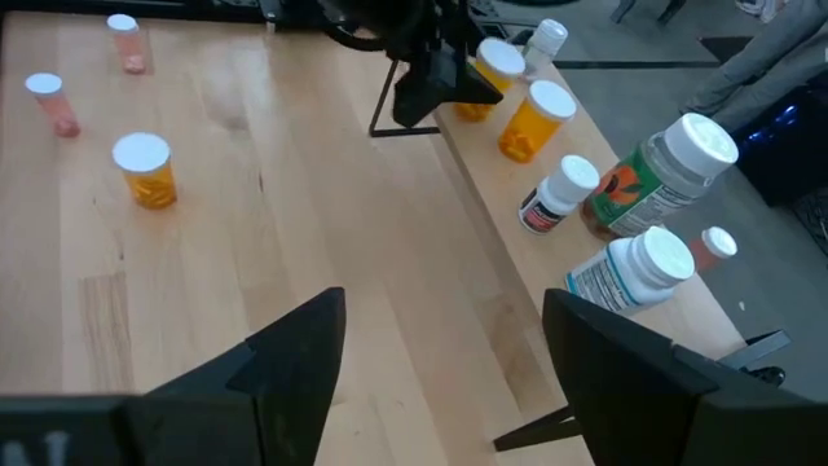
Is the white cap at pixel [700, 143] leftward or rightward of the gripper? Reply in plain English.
The white cap at pixel [700, 143]? right.
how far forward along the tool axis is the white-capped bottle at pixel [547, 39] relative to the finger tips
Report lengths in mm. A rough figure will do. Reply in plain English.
384 millimeters from the fingertips.
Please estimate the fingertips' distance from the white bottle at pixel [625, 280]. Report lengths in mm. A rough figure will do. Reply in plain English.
233 millimeters away.
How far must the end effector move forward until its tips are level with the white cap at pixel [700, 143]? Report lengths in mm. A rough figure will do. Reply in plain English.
215 millimeters or so.
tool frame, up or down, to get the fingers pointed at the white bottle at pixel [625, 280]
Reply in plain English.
For pointing at the white bottle at pixel [625, 280], the required vertical shift in gripper coordinates is down.
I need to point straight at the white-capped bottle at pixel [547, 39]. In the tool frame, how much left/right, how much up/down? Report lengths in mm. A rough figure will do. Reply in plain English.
The gripper should go 126 millimeters to the right and 93 millimeters up.
